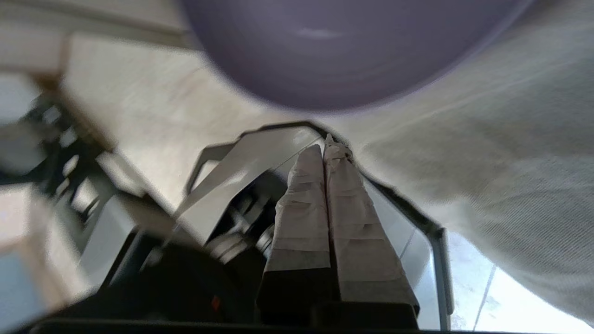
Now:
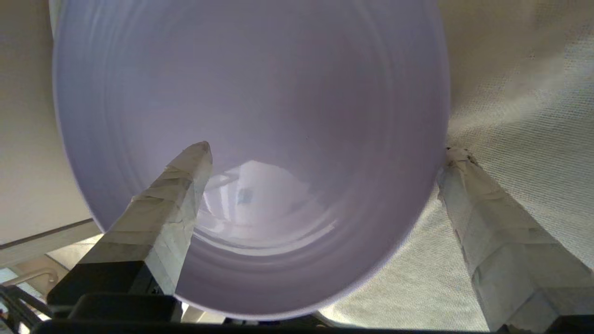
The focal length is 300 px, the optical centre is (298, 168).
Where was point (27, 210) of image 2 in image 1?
out of view
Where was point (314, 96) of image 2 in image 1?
out of view
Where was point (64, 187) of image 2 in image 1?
out of view
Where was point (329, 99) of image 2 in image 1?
out of view
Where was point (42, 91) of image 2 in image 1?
out of view
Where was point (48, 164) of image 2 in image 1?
out of view
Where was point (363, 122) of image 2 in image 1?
out of view
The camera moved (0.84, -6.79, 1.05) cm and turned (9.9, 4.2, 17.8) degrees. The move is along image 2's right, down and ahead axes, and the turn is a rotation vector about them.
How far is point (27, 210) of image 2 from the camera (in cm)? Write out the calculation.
Match in image 1: out of view, so can't triangulate
Estimated depth ≈ 19.5 cm
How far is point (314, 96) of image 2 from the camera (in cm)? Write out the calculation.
Match in image 1: out of view, so can't triangulate
Estimated depth ≈ 13.0 cm
